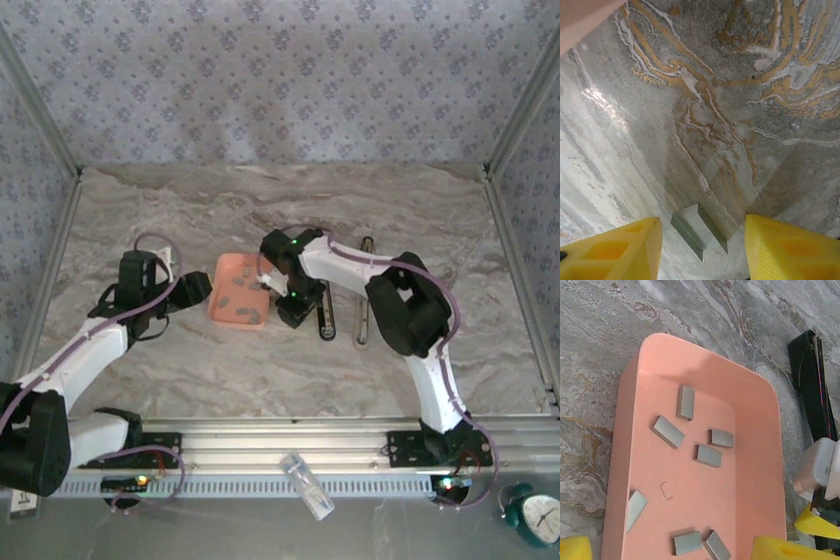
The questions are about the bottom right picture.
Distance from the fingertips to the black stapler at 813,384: 0.303 metres.
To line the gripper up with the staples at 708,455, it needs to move 0.030 metres right.
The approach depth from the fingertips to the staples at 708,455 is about 0.144 metres.
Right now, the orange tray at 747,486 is 0.169 metres from the gripper tips.
